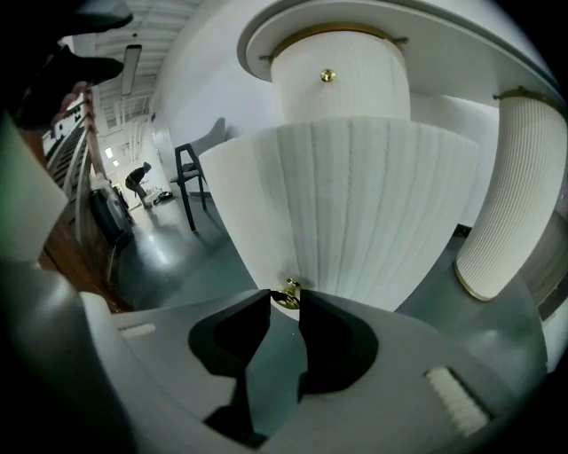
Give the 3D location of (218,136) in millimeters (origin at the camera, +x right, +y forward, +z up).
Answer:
(-497, 780, 642)

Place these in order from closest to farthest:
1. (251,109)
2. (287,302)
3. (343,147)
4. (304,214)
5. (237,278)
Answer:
(343,147)
(304,214)
(287,302)
(237,278)
(251,109)

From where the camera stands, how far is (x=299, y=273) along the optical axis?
0.101m

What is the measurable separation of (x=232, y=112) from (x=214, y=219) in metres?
0.869

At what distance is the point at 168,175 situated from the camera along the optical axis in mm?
2049

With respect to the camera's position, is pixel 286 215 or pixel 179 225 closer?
pixel 286 215

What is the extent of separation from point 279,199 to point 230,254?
2.203 feet

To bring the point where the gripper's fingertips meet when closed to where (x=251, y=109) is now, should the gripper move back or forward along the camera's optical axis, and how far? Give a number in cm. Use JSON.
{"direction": "forward", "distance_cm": 62.5}

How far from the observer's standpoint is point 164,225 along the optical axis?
104.1 cm

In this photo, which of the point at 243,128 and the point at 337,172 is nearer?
the point at 337,172

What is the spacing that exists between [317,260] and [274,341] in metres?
0.392

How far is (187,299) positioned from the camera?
45.2 cm

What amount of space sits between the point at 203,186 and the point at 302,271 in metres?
1.872

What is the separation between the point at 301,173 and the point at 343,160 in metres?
0.023

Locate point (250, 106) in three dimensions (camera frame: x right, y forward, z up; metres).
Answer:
(-0.263, 0.722, 0.826)

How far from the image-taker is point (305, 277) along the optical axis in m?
0.102

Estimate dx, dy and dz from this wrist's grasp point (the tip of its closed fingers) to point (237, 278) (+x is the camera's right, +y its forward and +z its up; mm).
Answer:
(-216, 429, -175)

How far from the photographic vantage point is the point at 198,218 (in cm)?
105.7

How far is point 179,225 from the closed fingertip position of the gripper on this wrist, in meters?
1.311

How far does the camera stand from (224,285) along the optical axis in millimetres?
512

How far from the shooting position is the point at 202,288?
19.60 inches

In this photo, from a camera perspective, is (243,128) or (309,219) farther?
(243,128)

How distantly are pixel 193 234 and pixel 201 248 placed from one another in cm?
22.4

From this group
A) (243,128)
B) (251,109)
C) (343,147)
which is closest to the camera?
(343,147)

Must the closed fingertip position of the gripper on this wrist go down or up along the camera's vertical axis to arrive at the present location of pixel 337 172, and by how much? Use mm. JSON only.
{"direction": "up", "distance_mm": 81}

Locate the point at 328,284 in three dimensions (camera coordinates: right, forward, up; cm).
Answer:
(3.2, 10.0, -4.7)

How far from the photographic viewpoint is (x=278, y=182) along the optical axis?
0.244ft
